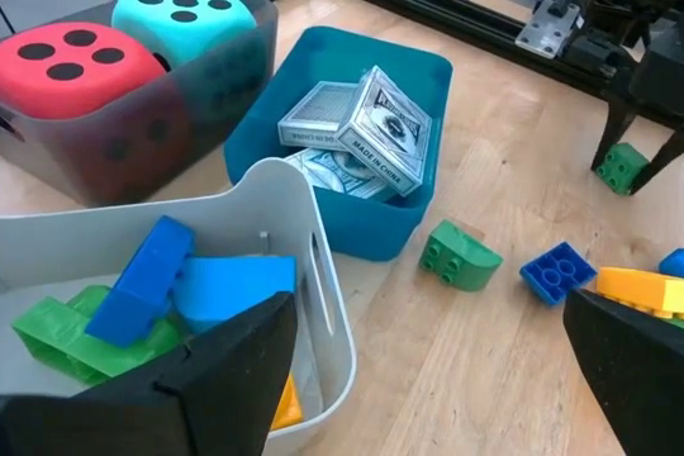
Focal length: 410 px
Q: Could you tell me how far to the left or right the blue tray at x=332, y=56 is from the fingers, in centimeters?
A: 6.2 cm left
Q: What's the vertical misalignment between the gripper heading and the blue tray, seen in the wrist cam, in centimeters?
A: 7.8 cm up
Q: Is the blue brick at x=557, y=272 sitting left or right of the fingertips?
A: right
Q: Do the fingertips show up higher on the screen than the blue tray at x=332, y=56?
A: no
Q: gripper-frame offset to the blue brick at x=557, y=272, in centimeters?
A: 10.5 cm right, 6.7 cm down and 16.0 cm forward
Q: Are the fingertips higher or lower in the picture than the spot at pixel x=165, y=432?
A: higher
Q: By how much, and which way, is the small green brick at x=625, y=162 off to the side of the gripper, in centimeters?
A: 19.9 cm right
